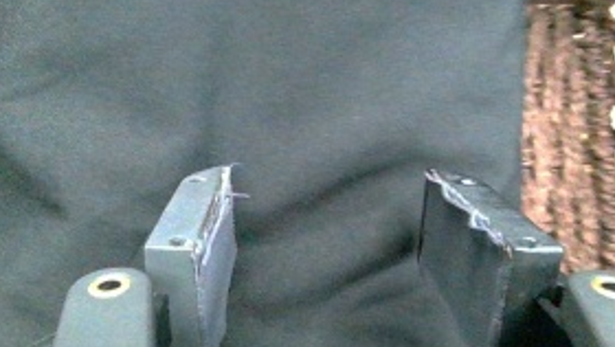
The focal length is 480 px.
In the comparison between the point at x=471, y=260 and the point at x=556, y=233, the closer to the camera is the point at x=471, y=260.
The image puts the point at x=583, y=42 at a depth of 8 inches.
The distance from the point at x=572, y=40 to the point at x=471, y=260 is 6 inches.
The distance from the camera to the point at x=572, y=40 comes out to 8 inches.
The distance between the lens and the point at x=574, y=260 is 7 inches.
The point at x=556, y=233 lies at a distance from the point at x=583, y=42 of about 3 inches.
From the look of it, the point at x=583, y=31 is 8 inches from the camera.
